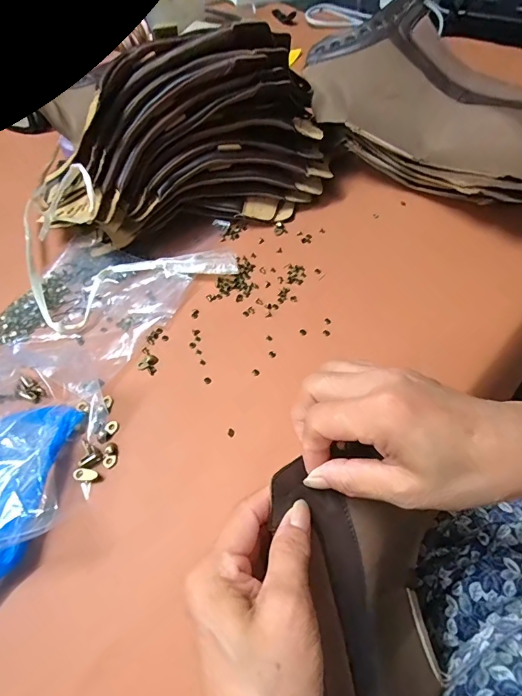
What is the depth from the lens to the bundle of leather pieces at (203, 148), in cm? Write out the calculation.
Opposite edges: (40, 197), (321, 130)
Actual span parallel to the image plane ≈ 27.9 cm
Span in the image = sqrt((321 - 40)^2 + (197 - 130)^2) = 289 px
Focal length ≈ 400 px
Depth = focal length * actual span / span in the image = 400 * 27.9 / 289 = 38.6 cm
